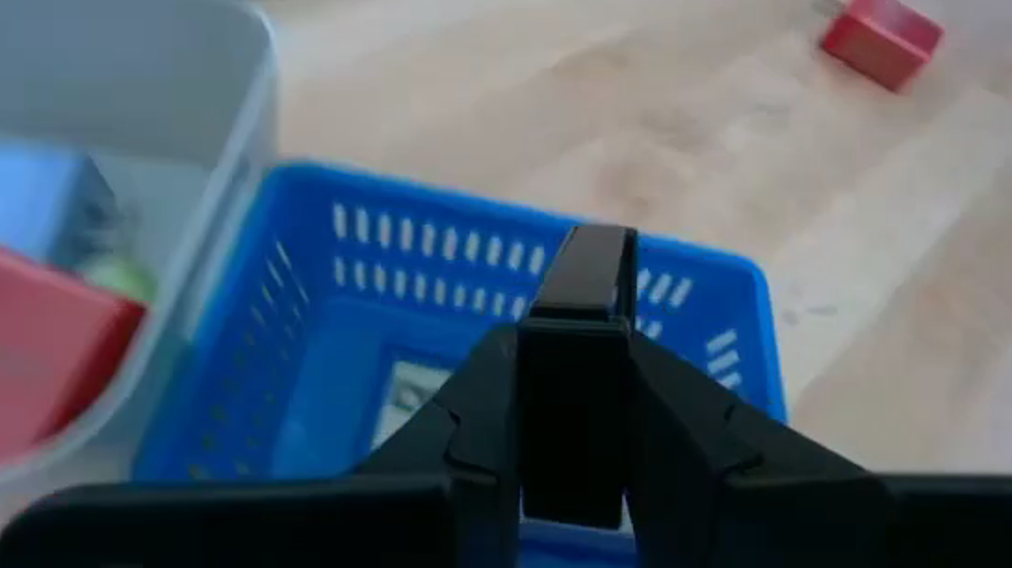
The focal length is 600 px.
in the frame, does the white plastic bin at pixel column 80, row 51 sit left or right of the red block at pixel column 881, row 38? Left
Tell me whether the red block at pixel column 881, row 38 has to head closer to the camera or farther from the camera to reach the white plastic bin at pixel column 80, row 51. Closer
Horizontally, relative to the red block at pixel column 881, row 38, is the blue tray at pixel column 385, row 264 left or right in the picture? Left
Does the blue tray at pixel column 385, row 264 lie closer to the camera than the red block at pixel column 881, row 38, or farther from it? Closer
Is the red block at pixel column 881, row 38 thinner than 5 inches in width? Yes
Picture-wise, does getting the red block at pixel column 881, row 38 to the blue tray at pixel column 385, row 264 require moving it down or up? Down
